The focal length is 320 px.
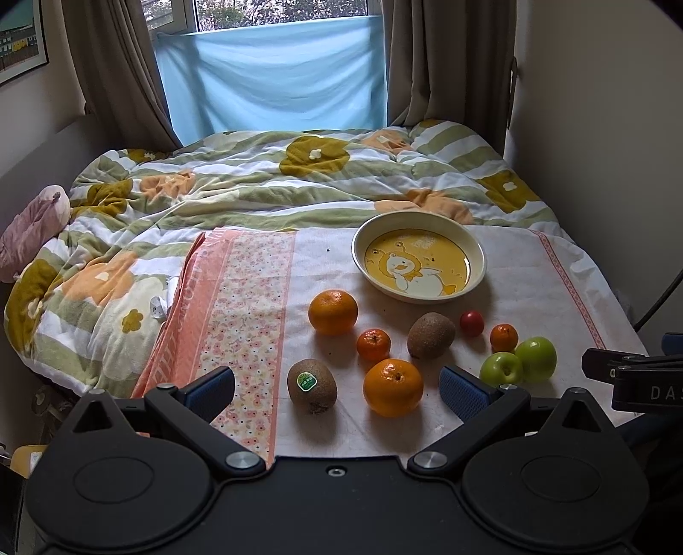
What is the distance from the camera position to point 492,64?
41.44 inches

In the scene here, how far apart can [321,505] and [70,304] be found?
3.030 ft

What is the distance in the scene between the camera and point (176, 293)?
16.29 inches

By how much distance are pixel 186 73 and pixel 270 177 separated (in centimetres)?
94.4

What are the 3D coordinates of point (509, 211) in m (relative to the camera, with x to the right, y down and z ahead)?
(0.539, -0.267, 0.864)

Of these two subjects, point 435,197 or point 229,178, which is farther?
point 229,178

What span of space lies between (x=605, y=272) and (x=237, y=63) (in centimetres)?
182.7

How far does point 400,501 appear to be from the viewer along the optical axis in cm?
5.0

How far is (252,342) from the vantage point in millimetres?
394

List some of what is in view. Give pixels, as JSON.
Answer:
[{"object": "pink floral band", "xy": [243, 316]}]

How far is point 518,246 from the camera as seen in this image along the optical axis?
49.8cm

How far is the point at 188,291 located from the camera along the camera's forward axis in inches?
17.84

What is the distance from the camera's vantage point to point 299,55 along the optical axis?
1228mm

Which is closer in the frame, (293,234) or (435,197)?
(293,234)

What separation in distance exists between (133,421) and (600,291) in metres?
0.573

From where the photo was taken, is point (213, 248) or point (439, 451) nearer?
point (439, 451)

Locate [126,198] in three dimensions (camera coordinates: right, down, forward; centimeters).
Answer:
(-78.5, -36.8, 96.2)

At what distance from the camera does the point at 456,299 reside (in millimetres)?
425
